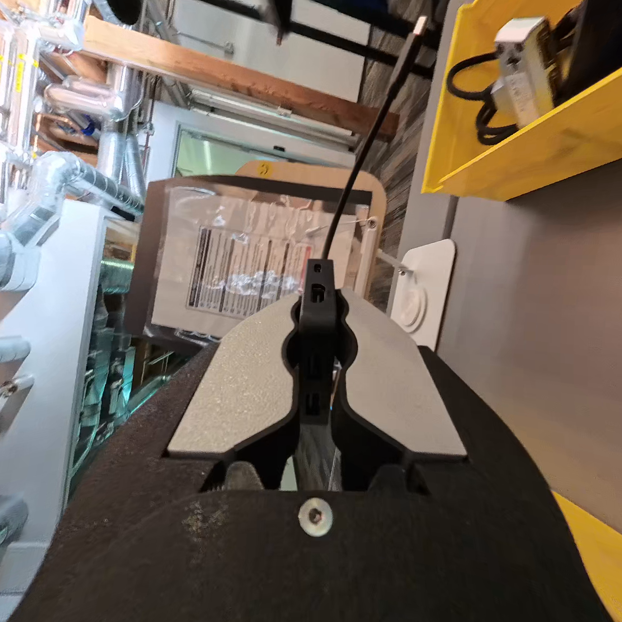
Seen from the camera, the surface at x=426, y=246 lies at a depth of 0.50m.
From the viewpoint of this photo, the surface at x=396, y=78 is 0.11m away.
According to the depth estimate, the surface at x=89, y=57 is 2.75m from the camera.
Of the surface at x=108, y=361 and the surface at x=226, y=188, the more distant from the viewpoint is the surface at x=108, y=361.
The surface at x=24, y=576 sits 2.41m from the camera.
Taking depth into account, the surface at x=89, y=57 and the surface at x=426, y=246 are 3.86m apart.
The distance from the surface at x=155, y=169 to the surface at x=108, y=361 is 2.42m.
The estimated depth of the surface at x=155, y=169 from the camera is 3.67m.
